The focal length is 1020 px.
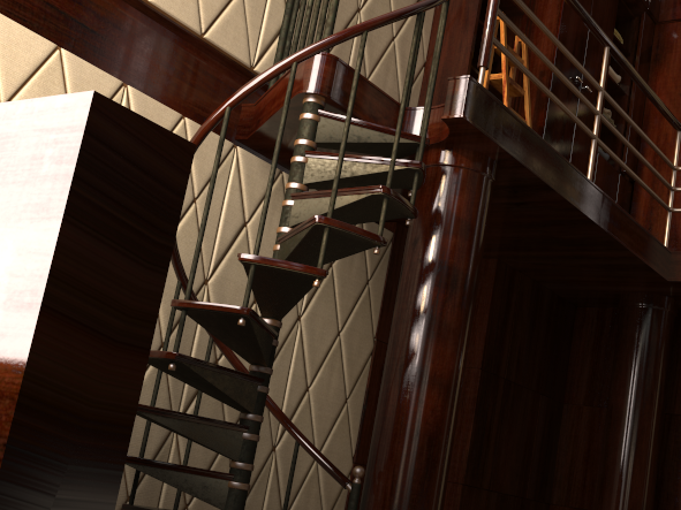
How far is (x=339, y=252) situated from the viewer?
3451 millimetres

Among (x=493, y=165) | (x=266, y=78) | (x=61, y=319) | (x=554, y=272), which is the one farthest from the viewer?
(x=554, y=272)

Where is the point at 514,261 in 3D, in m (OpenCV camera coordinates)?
(0.94, 0.04, 5.51)

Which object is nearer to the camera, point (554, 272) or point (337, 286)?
point (337, 286)

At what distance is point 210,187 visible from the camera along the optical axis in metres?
3.33

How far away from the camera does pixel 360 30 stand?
340 cm

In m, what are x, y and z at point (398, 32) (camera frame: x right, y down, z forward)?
(0.29, -1.12, 5.19)

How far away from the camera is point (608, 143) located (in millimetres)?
6477

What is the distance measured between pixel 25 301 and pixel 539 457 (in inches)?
172

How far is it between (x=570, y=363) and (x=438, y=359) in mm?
2648

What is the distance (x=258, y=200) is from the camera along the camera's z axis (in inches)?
171

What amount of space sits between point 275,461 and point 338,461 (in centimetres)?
44

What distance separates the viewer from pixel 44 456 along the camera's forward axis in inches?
81.1

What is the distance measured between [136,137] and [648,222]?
4.72m

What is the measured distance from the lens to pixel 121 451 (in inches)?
87.2

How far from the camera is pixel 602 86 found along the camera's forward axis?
4733 millimetres

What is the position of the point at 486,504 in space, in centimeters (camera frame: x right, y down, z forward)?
(78, 134, 542)

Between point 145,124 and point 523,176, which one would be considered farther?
point 523,176

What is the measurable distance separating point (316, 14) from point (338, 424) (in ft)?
6.22

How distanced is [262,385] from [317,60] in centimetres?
119

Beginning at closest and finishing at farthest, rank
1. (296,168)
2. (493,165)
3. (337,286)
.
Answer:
(296,168) < (493,165) < (337,286)

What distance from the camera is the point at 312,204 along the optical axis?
3.59 meters

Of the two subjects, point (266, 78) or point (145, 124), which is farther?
point (266, 78)
